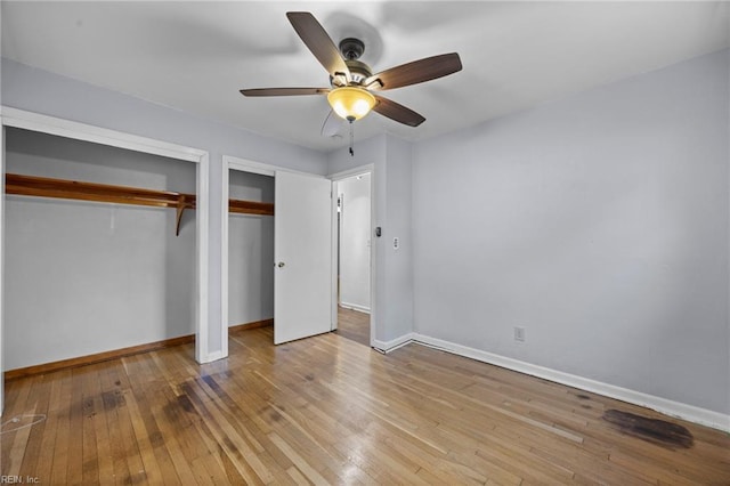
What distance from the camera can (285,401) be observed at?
2.30 meters

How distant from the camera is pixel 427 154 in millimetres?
3629

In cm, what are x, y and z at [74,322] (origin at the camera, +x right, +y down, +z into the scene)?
(-285, 78, 292)

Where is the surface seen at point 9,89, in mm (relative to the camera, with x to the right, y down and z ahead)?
(-2513, -1085, 2107)

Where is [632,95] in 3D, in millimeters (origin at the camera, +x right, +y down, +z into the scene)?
(2069, -1142, 2305)

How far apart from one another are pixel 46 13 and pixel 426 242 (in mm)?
3454

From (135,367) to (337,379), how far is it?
78.3 inches

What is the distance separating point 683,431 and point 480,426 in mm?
1295

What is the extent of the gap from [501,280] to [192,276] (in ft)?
11.6

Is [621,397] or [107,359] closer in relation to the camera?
[621,397]

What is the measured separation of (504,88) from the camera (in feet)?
8.05

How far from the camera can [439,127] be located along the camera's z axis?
10.8 ft

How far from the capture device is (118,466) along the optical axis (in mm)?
1636

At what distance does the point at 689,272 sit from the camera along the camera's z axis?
6.86ft

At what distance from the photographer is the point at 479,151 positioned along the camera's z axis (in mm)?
3174

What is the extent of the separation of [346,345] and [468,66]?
3040mm

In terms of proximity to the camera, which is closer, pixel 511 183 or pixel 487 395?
pixel 487 395

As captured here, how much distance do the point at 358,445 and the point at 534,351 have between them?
6.23 feet

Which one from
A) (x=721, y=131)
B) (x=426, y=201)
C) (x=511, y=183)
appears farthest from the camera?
(x=426, y=201)

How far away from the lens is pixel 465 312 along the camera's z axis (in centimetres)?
326

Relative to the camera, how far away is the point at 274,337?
11.8 ft

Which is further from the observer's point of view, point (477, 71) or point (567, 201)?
point (567, 201)

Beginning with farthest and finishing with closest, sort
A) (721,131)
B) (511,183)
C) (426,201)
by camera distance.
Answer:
(426,201)
(511,183)
(721,131)
